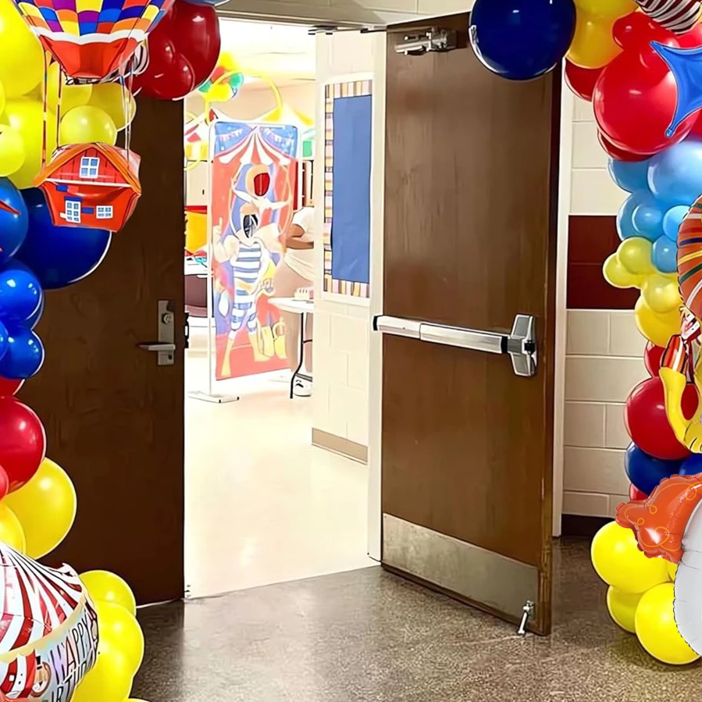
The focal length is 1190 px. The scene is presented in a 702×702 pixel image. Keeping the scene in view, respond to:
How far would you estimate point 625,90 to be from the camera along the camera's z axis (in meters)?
3.07

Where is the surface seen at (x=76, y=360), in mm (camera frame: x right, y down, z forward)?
(-838, 28, 3631)

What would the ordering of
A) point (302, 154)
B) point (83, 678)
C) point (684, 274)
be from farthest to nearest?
point (302, 154) → point (684, 274) → point (83, 678)

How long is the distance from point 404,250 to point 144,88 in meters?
1.60

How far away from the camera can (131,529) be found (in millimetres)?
3828

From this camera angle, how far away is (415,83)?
4053mm

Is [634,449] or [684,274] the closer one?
[684,274]

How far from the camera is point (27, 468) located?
247 cm

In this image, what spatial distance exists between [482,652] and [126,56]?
85.7 inches

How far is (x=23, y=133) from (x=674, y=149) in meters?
1.73

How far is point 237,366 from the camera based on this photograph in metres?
7.89

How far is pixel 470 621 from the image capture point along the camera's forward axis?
12.7ft

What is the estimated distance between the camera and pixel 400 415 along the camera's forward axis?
14.0ft

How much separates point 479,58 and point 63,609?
1.98 meters

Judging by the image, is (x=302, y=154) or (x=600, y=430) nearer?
(x=600, y=430)

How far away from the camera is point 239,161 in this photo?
7642 mm

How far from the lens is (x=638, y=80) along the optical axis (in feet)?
10.0

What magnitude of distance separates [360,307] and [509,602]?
2370 mm

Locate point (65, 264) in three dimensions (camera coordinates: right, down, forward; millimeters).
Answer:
(-606, -184, 2511)

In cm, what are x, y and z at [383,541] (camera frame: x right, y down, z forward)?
(12, 69, 440)

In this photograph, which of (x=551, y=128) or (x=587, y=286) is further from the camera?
(x=587, y=286)

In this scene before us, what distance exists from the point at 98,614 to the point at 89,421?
1.11m

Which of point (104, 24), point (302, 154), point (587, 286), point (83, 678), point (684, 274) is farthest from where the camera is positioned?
point (302, 154)
